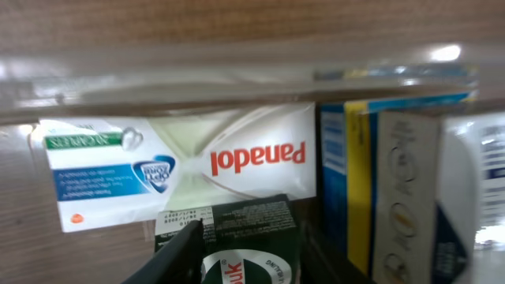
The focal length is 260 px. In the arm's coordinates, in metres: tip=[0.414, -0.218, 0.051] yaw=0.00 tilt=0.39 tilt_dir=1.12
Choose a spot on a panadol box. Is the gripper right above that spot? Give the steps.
Panadol box: at (252, 154)
Going straight down, the gripper lands at: (241, 210)
Error right in the picture ≈ 0.006 m
Error up in the picture ≈ 0.025 m
Picture right, in the arm's axes = (cos(yaw), sin(yaw)) = (cos(0.00), sin(0.00)) = (1.000, 0.000)
Picture up, in the arm's axes = (-sin(yaw), cos(yaw)) = (0.000, 1.000)
Move = error right * picture right + error up * picture up = 0.006 * (1.000, 0.000) + 0.025 * (0.000, 1.000) = (0.006, 0.025) m
Target = tip + move = (0.414, -0.218) + (0.006, 0.025) = (0.420, -0.193) m
Length of the move = sqrt(0.006^2 + 0.025^2) = 0.026 m
Lined up (within 0.02 m)? 0.026 >= 0.02, so no
